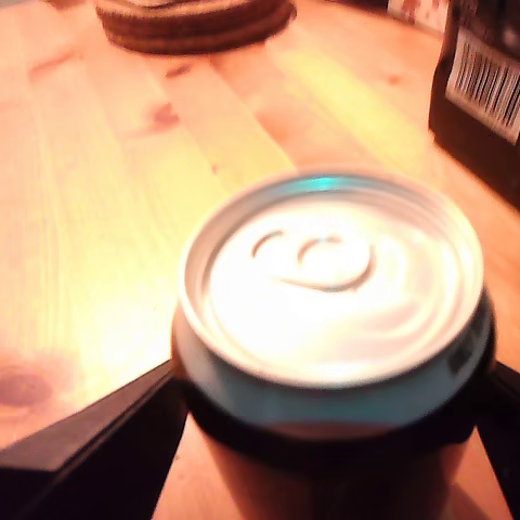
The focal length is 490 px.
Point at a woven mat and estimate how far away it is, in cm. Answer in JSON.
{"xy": [191, 21], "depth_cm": 42.3}
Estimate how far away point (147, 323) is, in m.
0.223
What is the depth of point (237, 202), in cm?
10.5
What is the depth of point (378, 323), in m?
0.086
